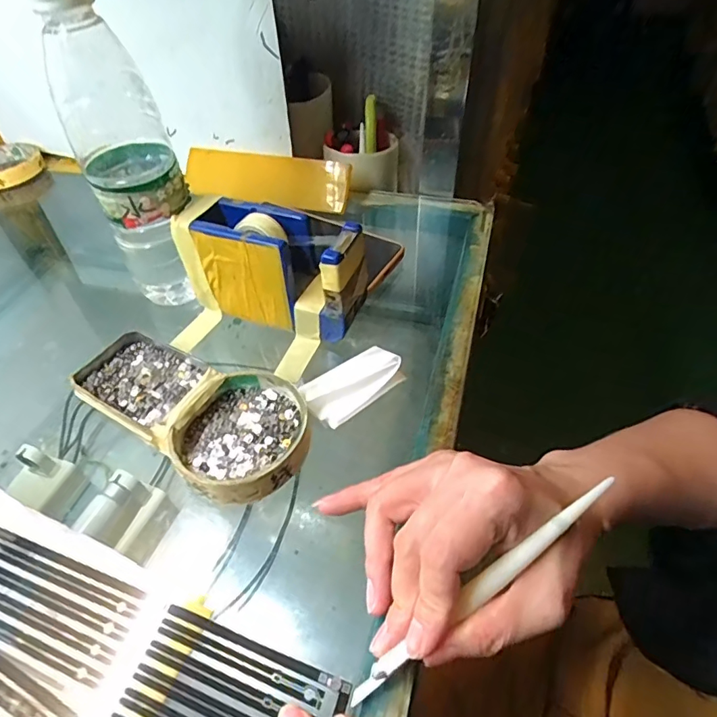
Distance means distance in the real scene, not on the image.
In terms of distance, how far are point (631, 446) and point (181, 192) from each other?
1.117 ft

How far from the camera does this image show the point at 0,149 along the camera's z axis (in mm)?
594

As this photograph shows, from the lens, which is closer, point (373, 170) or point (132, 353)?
point (132, 353)

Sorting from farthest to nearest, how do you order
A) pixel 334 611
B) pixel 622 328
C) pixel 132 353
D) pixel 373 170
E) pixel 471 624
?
pixel 622 328 > pixel 373 170 > pixel 334 611 > pixel 132 353 > pixel 471 624

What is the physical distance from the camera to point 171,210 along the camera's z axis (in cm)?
33.4

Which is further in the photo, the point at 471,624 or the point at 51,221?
the point at 51,221

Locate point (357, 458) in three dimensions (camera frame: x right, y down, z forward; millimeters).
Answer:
(-2, 99, 483)

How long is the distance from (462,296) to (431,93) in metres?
0.303

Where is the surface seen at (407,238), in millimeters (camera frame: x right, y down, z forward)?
(55, -139, 545)

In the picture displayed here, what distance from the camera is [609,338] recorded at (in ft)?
5.285

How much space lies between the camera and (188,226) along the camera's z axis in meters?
0.328

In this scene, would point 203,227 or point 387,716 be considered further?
point 203,227

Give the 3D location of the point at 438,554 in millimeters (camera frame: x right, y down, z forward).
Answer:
(34, 82, 209)

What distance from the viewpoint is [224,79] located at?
449mm

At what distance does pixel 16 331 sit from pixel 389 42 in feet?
1.957

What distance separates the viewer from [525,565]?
0.223 m

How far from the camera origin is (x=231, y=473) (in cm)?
28.6

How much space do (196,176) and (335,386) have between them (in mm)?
354

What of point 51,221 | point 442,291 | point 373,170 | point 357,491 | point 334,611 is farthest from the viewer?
point 51,221

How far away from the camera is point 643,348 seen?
156.6 centimetres

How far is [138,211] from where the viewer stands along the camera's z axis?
12.70 inches

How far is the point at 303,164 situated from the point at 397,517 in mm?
376

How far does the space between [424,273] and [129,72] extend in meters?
0.373
